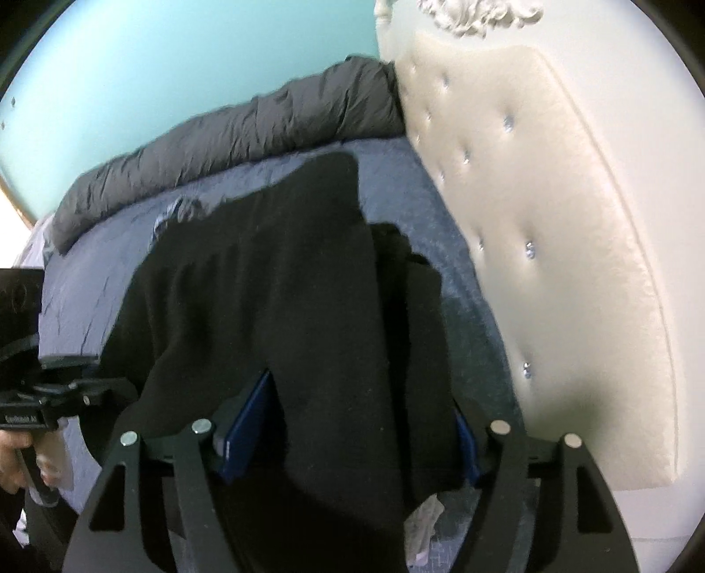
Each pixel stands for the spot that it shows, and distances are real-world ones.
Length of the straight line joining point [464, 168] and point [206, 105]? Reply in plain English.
The distance separating point [464, 168] and point [206, 105] is roughly 1051 millimetres.
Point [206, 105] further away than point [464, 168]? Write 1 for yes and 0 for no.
1
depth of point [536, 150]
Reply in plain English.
The range from the camera to point [536, 150] is 168 millimetres.
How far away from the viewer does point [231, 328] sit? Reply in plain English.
Along the camera's viewing axis, point [231, 328] is 129 millimetres out.
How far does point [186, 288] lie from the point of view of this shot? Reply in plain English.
In camera coordinates, point [186, 288] has a depth of 140 millimetres.
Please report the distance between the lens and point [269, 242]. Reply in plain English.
The z-distance from the camera to point [269, 242] is 141 millimetres.
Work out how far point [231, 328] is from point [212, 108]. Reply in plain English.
A string stretched from point [231, 328] to point [212, 108] would measure 1146 millimetres.
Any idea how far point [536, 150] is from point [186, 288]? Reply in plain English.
Point [186, 288] lies at a distance from point [536, 150] of about 290 millimetres.
